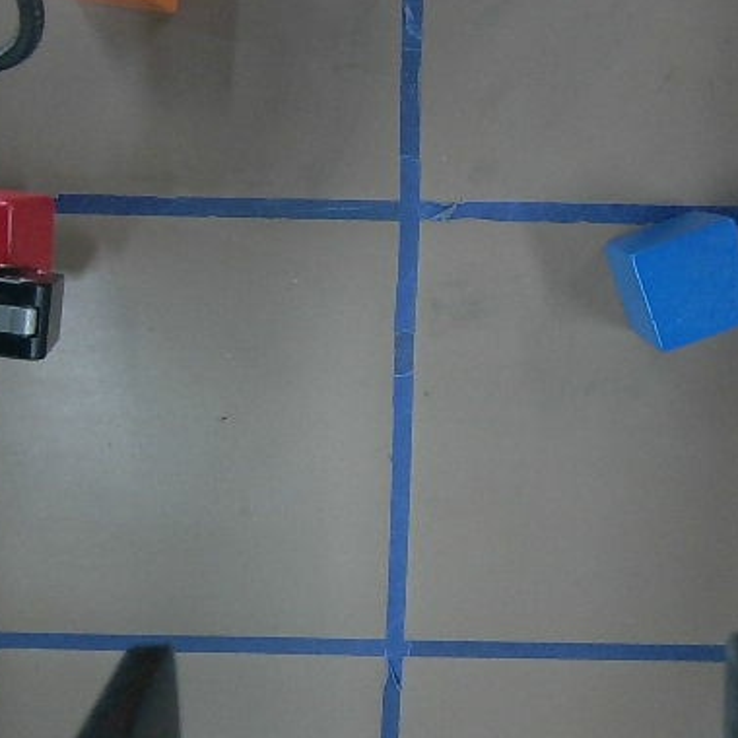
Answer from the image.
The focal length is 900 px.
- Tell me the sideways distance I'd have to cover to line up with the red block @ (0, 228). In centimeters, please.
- It's 18.0 centimeters left.
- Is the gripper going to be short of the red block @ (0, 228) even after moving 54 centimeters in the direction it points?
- no
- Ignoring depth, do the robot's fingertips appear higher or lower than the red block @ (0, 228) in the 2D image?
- In the 2D image, the robot's fingertips appear lower than the red block @ (0, 228).
